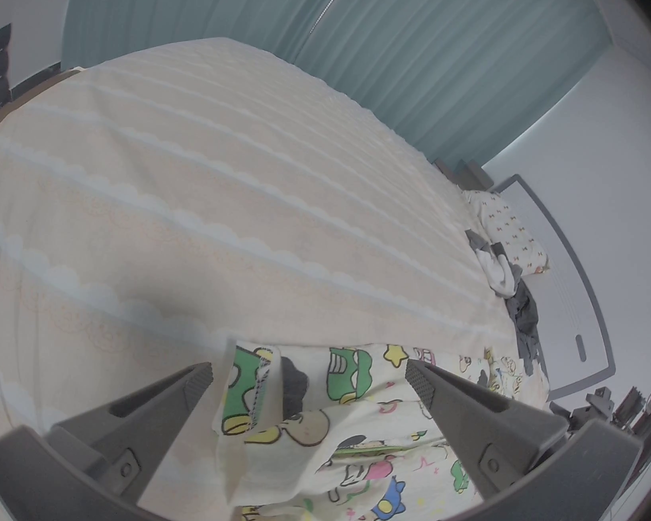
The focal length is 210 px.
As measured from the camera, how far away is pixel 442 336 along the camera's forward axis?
0.254m

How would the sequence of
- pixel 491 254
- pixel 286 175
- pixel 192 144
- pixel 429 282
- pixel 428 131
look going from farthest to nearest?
pixel 428 131, pixel 491 254, pixel 429 282, pixel 286 175, pixel 192 144

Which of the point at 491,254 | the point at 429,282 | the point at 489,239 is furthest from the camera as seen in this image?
the point at 489,239

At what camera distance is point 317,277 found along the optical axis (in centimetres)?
18.1

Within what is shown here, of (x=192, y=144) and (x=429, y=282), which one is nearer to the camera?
(x=192, y=144)

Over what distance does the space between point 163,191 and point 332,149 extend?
0.304m

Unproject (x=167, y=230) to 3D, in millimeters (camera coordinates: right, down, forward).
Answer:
(-113, -22, 122)

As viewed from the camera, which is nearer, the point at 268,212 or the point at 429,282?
the point at 268,212

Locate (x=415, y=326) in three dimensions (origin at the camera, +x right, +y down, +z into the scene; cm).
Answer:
(10.7, 7.7, 22.8)

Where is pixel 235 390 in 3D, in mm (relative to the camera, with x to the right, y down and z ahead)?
(-43, 63, 84)

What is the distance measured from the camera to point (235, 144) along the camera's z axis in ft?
0.699

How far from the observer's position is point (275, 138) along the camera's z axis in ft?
0.873

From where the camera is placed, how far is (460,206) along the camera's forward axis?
907mm

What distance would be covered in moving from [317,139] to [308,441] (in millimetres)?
404

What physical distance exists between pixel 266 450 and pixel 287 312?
9.5 cm

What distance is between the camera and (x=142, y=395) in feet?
0.146

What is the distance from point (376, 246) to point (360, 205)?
7.1 cm

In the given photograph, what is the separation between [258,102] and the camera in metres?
0.308

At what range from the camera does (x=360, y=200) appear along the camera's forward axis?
0.304 metres

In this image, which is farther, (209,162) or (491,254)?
(491,254)

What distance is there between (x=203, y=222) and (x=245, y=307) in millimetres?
75

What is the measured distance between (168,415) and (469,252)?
70.7 centimetres

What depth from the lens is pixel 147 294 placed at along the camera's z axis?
0.318 feet
